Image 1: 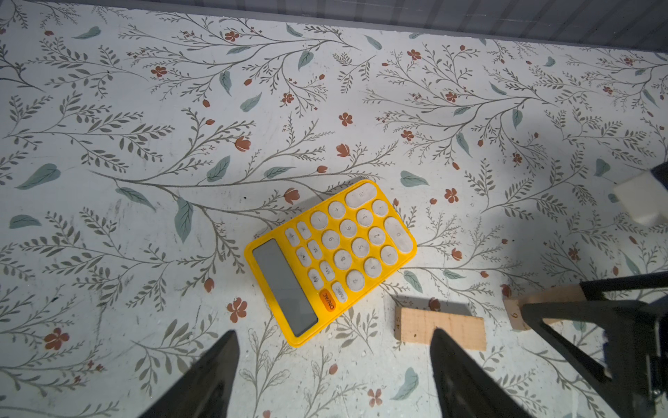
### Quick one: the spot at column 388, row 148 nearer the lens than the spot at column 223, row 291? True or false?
false

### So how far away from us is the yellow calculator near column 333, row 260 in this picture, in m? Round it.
Close to 0.20 metres.

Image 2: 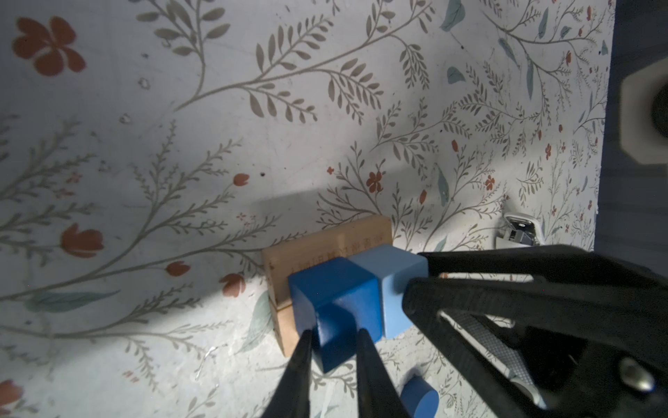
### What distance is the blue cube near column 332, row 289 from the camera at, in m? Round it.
About 0.09 metres.

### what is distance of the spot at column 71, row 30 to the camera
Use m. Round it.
That's 0.08 metres.

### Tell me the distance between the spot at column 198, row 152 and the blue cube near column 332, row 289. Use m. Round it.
The distance is about 0.08 metres.

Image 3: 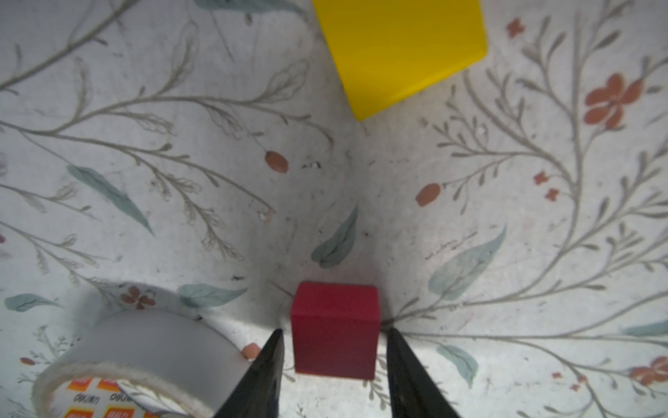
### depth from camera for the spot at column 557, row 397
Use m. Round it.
The depth is 0.10 metres.

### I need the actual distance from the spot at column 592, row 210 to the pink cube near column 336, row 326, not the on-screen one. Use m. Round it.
~0.09 metres

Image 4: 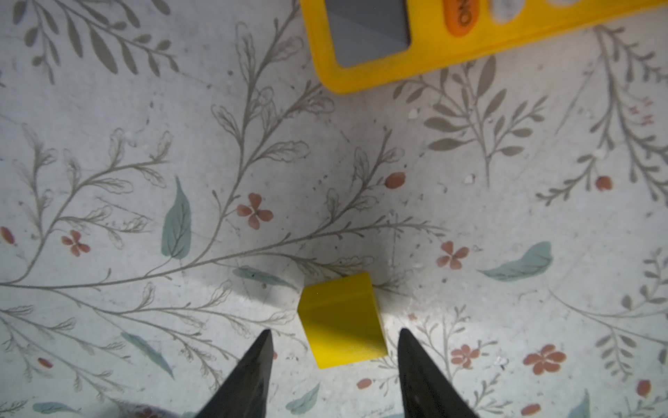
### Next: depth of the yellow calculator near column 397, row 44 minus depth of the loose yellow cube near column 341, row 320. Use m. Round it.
-0.03 metres, approximately.

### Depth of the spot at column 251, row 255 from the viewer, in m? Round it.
Maybe 0.10 metres.

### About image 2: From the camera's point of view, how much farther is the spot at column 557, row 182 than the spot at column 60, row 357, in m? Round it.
Approximately 0.22 metres.

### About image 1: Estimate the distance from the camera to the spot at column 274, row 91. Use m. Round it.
Estimated at 0.27 metres.

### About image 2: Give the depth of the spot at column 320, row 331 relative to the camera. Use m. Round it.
Approximately 0.09 metres.

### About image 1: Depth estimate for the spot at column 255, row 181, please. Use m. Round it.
About 0.23 metres from the camera.

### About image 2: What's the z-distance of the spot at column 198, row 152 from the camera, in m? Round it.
0.10 metres from the camera.

